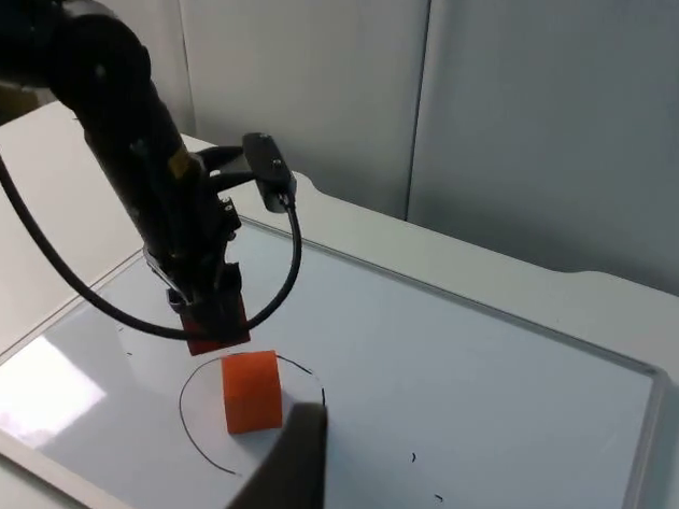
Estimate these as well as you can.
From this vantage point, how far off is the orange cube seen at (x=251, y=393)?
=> 55.2 cm, roughly.
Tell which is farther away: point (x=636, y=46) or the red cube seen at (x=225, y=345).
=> Probably point (x=636, y=46).
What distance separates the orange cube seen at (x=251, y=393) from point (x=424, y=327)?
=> ~22.4 cm
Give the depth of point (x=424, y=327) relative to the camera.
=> I'd estimate 69.8 cm.
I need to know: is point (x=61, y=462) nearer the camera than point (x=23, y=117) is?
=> yes
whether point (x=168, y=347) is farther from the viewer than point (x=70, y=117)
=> no
